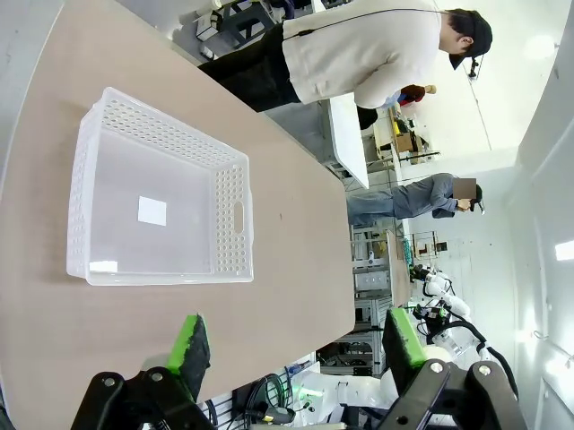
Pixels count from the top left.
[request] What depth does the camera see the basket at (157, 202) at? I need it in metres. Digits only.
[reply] 0.443
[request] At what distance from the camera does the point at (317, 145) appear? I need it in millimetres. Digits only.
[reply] 3872
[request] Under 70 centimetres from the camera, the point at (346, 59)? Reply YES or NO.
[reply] NO.
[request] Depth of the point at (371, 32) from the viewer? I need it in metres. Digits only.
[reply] 0.852
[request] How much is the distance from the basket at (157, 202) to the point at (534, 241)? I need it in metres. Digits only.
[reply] 4.048
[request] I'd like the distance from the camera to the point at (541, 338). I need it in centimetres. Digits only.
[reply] 272.5
